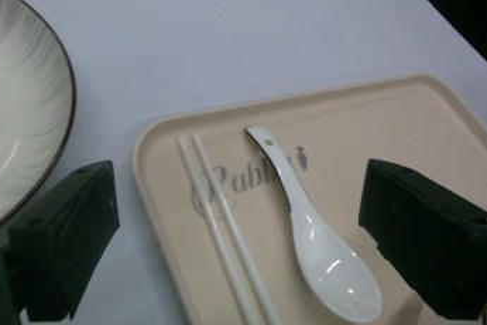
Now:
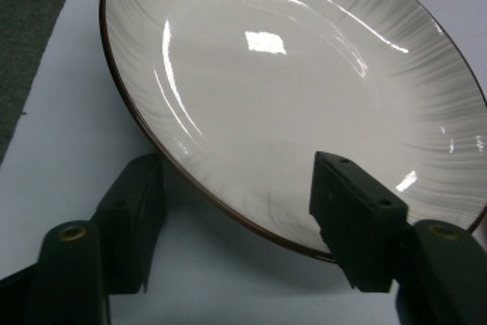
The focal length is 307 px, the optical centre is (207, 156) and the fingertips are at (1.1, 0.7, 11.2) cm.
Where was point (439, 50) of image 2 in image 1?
[37, 32]
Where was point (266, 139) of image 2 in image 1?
out of view
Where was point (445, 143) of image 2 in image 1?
[50, 123]
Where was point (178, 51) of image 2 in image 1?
out of view
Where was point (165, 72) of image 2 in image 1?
out of view
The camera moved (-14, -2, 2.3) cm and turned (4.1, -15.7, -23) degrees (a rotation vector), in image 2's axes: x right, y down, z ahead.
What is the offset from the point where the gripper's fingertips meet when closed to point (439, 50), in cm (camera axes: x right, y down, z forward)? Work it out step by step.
Match in image 1: (37, 32)
Lens distortion: small
Corrected for the turn = (37, 32) rotated by (-4.1, 15.7, 23) degrees = (185, 31)
Disparity in x = 185 - 439 = -254 px
Pixels from centre = 185 - 207 = -22 px
Depth = (focal length * move right - pixels from centre * move ahead) / disparity = (307 * (-14) - (-22) * 2.3) / (-254) = (-4298 - (-50.6)) / (-254) = -4247.4 / (-254) = 16.7 cm
Right of the camera ~ 12.8 cm
Down from the camera ~ -5.8 cm
Offset = (right, down, depth) - fingertips = (12.8, -5.8, 16.7) - (1.1, 0.7, 11.2) = (11.7, -6.5, 5.5) cm
If I closed now, would that point be between the fingertips? no
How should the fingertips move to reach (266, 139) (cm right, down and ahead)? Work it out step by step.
Match in image 1: out of view, so can't triangulate
Estimated depth ~ 13.2 cm
Right of the camera = (x - centre x) * depth / focal length = (266 - 207) * 13.2 / 307 = 2.5 cm
Down from the camera = (y - centre y) * depth / focal length = (139 - 156) * 13.2 / 307 = -0.7 cm
Offset = (right, down, depth) - fingertips = (2.5, -0.7, 13.2) - (1.1, 0.7, 11.2) = (1.4, -1.4, 2.0) cm
If I closed now, would that point be between the fingertips? no
